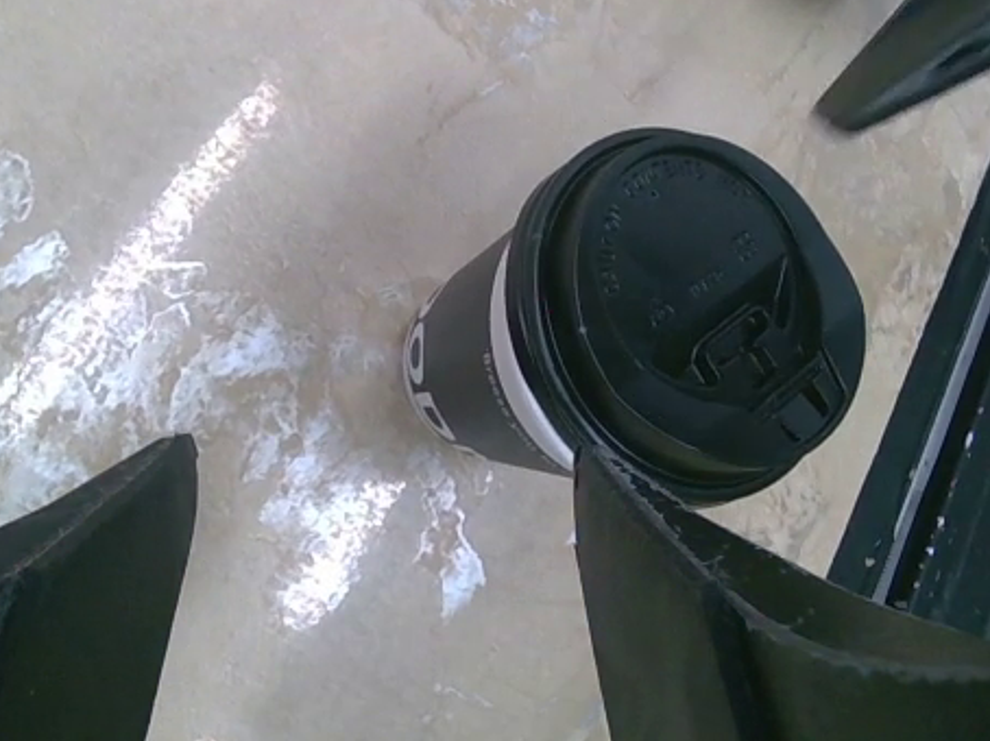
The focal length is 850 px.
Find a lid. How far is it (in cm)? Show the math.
Location: (707, 314)
Edge pixels: (585, 168), (810, 449)
Size in the image = sqrt((810 - 585)**2 + (449 - 168)**2) = 360 px
Real size ~ 8.0 cm
Distance = focal length * real size / size in the image = 850 * 8.0 / 360 = 18.9 cm
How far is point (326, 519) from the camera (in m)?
0.274
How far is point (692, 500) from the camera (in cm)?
18.9
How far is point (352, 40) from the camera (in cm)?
30.2
